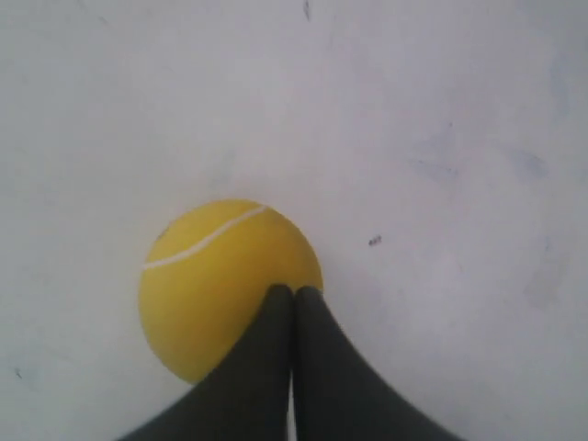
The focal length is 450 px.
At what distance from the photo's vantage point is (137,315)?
0.167 metres

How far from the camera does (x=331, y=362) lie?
81 mm

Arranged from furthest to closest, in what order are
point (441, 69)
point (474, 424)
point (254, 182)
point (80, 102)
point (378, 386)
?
point (474, 424) > point (441, 69) > point (254, 182) > point (80, 102) > point (378, 386)

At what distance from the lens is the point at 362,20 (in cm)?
19.2

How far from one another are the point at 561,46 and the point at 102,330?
26.1 centimetres

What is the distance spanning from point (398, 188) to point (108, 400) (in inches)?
5.77

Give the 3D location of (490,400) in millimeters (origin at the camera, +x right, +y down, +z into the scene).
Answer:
(109, 110, 252)

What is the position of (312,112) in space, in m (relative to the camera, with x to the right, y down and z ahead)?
(0.008, -0.037, 0.187)

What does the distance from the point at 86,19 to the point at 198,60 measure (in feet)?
0.123

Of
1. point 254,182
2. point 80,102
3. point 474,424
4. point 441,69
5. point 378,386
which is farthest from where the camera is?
point 474,424

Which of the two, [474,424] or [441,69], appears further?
[474,424]

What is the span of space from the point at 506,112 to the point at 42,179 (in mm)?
212

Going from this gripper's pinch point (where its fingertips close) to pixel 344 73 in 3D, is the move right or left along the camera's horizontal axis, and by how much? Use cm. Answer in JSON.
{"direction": "right", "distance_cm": 2.3}

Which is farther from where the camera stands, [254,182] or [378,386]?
[254,182]

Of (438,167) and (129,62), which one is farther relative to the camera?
(438,167)

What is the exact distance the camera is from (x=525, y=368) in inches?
10.31

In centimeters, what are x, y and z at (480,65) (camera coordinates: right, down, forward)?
(9.2, -6.6, 22.3)

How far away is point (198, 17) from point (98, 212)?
0.254 feet

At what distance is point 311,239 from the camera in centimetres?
19.4

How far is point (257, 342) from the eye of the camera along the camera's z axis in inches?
3.43

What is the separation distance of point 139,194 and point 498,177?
17.8cm

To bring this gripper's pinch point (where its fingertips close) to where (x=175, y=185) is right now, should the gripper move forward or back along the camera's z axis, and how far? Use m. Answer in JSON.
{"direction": "forward", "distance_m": 0.047}

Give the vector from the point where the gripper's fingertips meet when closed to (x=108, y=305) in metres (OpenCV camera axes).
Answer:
(-0.065, 0.005, 0.042)

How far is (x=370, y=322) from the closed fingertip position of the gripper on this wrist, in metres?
0.102

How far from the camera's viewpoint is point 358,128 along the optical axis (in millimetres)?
198

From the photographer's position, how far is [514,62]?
0.760 ft

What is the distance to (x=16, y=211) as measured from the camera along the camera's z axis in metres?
0.147
